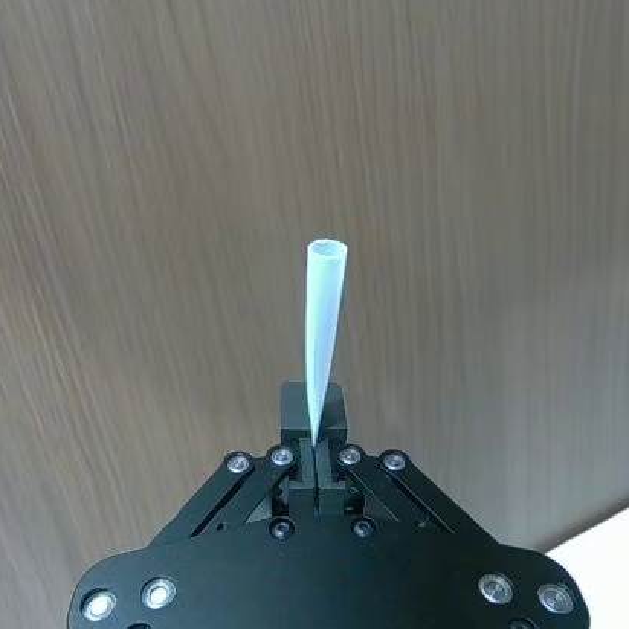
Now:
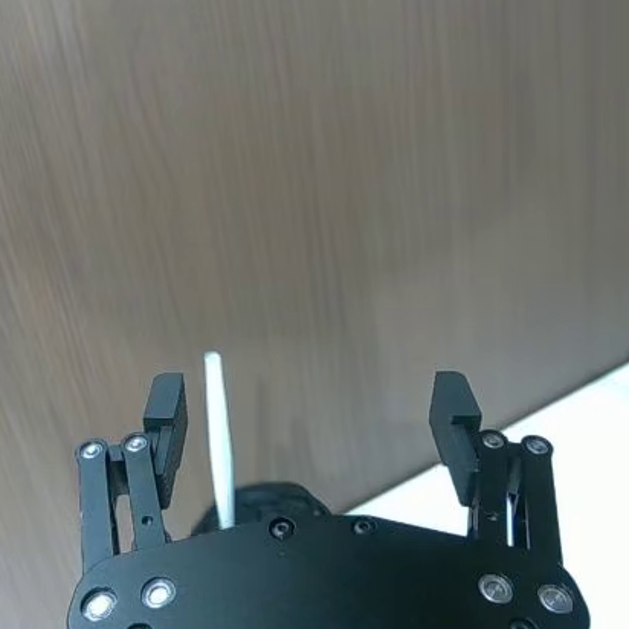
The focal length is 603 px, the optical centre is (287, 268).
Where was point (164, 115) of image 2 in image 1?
[212, 60]
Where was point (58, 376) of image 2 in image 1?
[54, 445]
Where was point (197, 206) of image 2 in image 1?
[259, 201]
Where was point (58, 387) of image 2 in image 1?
[54, 459]
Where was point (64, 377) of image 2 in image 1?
[63, 447]
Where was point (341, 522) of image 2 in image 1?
on the gripper
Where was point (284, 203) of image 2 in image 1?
[384, 196]
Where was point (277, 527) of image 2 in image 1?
on the gripper
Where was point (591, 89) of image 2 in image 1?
out of view
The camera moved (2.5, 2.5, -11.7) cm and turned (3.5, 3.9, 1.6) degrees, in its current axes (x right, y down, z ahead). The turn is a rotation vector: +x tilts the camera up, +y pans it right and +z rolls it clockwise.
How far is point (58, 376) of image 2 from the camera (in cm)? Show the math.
Same point in image 1: (54, 445)
Lens distortion: small
Corrected for the turn = (54, 445) rotated by (-3.5, -3.9, -1.6) degrees = (6, 499)
Shift in y = 499 - 376 = 123 px
Pixels from centre = 499 - 268 = 231 px
Depth = (focal length * move down - pixels from centre * move ahead) / shift = (603 * 2.5 - 231 * (-11.7)) / 123 = (1507.5 - (-2702.7)) / 123 = 4210.2 / 123 = 34.2 cm
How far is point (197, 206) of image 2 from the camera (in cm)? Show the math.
Same point in image 1: (259, 201)
Lens distortion: small
Corrected for the turn = (259, 201) rotated by (-3.5, -3.9, -1.6) degrees = (217, 239)
Shift in y = 239 - 206 = 33 px
Pixels from centre = 239 - 268 = -29 px
Depth = (focal length * move down - pixels from centre * move ahead) / shift = (603 * 2.5 - (-29) * (-11.7)) / 33 = (1507.5 - 339.3) / 33 = 1168.2 / 33 = 35.4 cm
